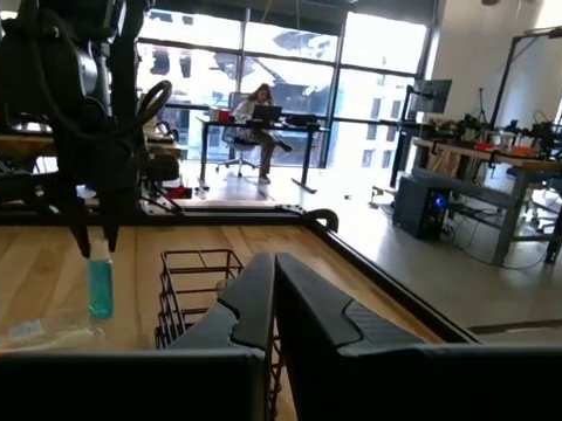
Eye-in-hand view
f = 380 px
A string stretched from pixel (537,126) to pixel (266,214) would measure 10.9 feet.
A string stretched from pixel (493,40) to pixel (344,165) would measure 7.9 feet.
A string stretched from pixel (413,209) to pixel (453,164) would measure 2.2 feet.
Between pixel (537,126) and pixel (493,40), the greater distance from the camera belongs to pixel (493,40).
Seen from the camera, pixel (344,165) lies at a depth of 16.9 feet.
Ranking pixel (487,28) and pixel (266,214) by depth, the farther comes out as pixel (487,28).
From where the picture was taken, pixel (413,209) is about 11.3 feet away.
